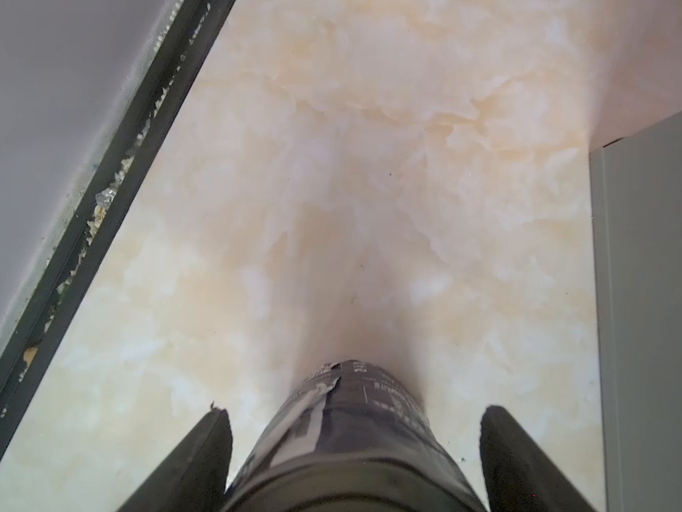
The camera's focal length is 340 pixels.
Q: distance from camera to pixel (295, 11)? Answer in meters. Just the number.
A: 0.181
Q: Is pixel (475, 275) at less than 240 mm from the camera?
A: yes
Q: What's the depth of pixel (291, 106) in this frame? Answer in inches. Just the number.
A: 7.0
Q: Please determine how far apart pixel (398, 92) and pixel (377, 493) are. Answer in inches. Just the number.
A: 6.6
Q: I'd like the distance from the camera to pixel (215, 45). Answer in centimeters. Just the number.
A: 18.1
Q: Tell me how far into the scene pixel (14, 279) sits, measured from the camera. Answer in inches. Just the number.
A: 8.7
